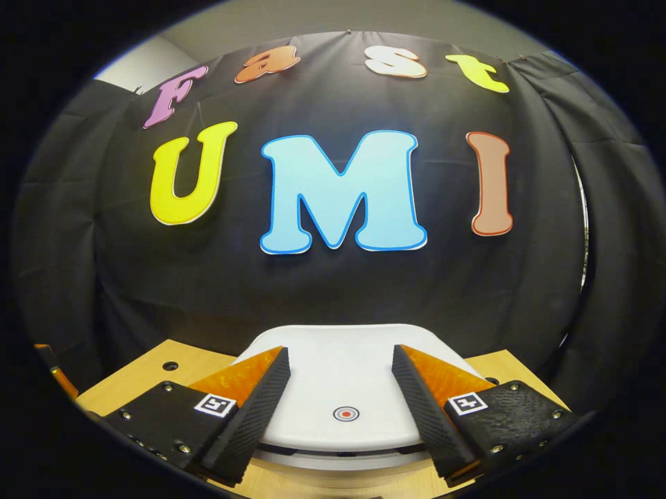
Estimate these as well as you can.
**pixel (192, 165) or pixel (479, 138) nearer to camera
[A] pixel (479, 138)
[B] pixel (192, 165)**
[A]

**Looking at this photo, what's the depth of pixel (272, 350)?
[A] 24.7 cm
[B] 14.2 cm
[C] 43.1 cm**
[B]

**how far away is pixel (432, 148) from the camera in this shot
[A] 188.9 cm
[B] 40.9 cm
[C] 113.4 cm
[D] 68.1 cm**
[B]

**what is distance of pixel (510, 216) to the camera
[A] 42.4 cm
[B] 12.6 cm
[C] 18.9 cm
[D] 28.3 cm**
[A]

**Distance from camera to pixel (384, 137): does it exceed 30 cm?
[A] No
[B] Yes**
[B]

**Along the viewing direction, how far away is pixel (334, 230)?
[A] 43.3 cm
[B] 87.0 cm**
[A]

